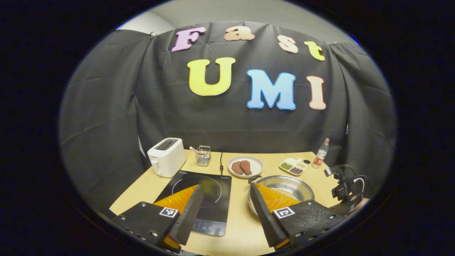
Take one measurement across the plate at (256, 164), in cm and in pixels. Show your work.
Actual size ≈ 22.2 cm
Opposite edges: (227, 165), (263, 168)
Apparent size = √((263 - 227)² + (168 - 165)²) = 36 px
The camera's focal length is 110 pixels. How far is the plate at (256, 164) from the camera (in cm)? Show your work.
Depth = focal length × actual size / apparent size = 110 × 22.2 / 36 = 67.8 cm
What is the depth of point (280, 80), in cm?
69.4
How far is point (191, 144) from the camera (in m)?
0.896
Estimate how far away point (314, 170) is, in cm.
55.7
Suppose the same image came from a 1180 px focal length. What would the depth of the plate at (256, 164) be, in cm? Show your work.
Depth = focal length × actual size / apparent size = 1180 × 22.2 / 36 = 727.7 cm
